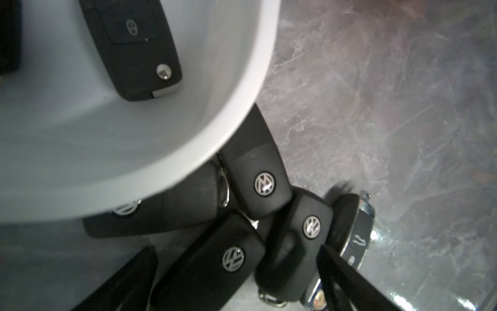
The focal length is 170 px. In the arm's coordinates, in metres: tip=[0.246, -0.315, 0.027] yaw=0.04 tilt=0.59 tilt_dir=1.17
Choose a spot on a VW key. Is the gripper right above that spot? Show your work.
VW key: pixel (231, 258)
Going straight down, the gripper lands at: (240, 254)
Gap right in the picture: about -0.006 m
Gap up in the picture: about 0.001 m
Picture right, in the arm's axes = (cos(yaw), sin(yaw)) = (cos(0.04), sin(0.04)) = (0.999, 0.040)
Picture up, in the arm's axes = (-sin(yaw), cos(yaw)) = (-0.040, 0.999)
Move = gap right * picture right + gap up * picture up = -0.006 * (0.999, 0.040) + 0.001 * (-0.040, 0.999) = (-0.006, 0.001) m
Goal = tip + move = (0.246, -0.315) + (-0.006, 0.001) = (0.240, -0.314) m
Distance to move = sqrt((-0.006)^2 + 0.001^2) = 0.006 m
Lined up (within 0.02 m)? 0.006 < 0.02, so yes
